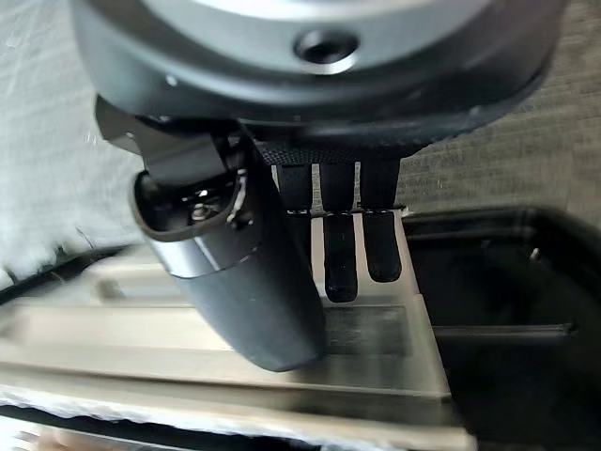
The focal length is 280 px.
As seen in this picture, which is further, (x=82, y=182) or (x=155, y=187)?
(x=82, y=182)

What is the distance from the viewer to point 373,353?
0.365 feet

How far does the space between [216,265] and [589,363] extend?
0.21 metres

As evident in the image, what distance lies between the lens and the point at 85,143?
753 mm

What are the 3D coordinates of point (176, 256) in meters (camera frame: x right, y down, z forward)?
(-0.026, 0.004, 0.059)

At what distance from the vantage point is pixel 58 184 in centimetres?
82.0

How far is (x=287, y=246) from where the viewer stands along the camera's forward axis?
0.242 feet

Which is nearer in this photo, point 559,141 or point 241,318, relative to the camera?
point 241,318

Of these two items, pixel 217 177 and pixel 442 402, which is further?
pixel 442 402

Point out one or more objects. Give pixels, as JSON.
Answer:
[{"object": "pale metal bar", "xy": [169, 327]}]

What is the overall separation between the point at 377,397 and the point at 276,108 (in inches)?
3.75

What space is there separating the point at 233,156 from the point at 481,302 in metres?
0.23

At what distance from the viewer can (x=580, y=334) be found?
0.563ft

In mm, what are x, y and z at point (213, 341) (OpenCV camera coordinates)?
(-40, 49, 132)

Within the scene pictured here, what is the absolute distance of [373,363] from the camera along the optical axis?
108mm

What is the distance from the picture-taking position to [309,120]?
5.1 centimetres

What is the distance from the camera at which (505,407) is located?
5.52 inches

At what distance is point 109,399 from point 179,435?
3.3 cm
